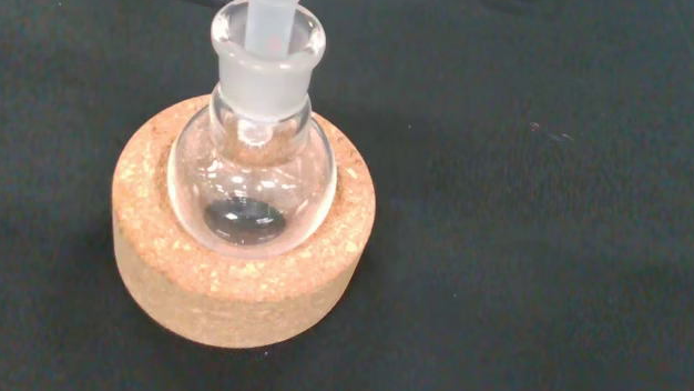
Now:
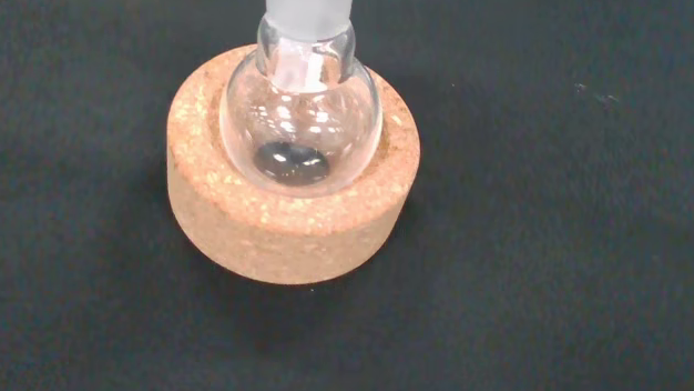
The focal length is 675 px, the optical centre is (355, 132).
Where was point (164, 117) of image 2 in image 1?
[110, 173]
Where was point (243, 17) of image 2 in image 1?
[195, 59]
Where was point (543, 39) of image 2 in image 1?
[499, 76]
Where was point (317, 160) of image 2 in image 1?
[270, 219]
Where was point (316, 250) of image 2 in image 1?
[269, 315]
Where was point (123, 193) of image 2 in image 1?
[67, 255]
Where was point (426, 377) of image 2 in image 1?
out of view
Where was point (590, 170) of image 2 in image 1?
[546, 212]
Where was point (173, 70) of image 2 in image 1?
[122, 118]
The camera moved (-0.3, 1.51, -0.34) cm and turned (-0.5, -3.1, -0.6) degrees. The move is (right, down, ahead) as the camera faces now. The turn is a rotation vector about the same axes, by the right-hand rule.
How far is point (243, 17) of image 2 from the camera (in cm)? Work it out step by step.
Match in image 1: (195, 59)
Lens distortion: small
Without the rotation = (195, 59) rotated by (0.5, 3.1, 0.6) degrees = (234, 52)
Parallax in y = 52 - 17 = 35 px
Pixels from centre = 52 - 132 = -80 px
Depth = (focal length * move down - pixels from centre * move ahead) / parallax = (675 * 1.51 - (-80) * (-0.34)) / 35 = (1019.25 - 27.2) / 35 = 992.05 / 35 = 28.3 cm
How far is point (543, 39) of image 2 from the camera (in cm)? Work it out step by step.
Match in image 1: (499, 76)
Lens distortion: small
Without the rotation = (499, 76) rotated by (0.5, 3.1, 0.6) degrees = (538, 71)
Parallax in y = 71 - 39 = 32 px
Pixels from centre = 71 - 132 = -61 px
Depth = (focal length * move down - pixels from centre * move ahead) / parallax = (675 * 1.51 - (-61) * (-0.34)) / 32 = (1019.25 - 20.74) / 32 = 998.51 / 32 = 31.2 cm
